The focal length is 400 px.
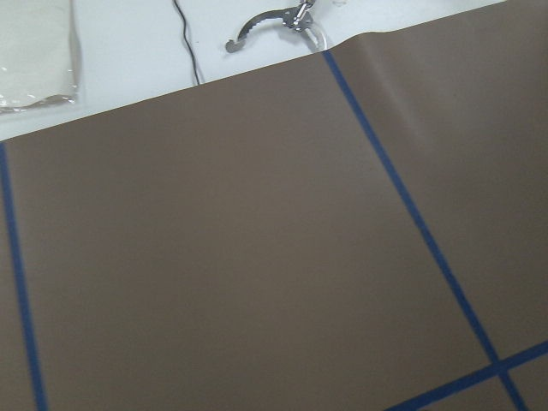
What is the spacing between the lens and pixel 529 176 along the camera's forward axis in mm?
440

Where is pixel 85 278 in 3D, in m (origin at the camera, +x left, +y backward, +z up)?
(0.188, -0.395, -0.070)

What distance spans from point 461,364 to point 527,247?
0.142m

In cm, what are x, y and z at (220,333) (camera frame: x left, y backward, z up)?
(5.1, -37.6, -11.9)

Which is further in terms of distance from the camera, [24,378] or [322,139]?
[322,139]

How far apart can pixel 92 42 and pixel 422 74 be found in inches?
19.87

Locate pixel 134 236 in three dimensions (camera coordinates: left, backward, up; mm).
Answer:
(145, -411, -30)

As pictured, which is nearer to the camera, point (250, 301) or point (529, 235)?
point (250, 301)

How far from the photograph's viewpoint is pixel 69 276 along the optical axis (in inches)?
15.57

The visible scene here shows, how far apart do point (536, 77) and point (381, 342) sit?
0.385 m

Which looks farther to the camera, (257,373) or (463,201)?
(463,201)

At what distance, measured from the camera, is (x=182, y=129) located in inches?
18.08

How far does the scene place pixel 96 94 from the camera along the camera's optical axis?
0.598 metres

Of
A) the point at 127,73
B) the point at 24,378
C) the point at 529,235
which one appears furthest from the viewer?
the point at 127,73

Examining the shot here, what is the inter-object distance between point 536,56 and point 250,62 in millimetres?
392

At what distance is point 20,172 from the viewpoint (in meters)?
0.438

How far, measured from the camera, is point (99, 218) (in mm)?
418

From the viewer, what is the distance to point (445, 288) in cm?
39.3

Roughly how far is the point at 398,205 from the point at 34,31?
2.029 ft

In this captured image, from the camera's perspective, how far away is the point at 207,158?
445 mm

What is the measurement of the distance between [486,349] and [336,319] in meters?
0.141

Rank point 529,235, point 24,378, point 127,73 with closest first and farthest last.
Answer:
point 24,378 < point 529,235 < point 127,73

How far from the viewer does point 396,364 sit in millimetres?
367
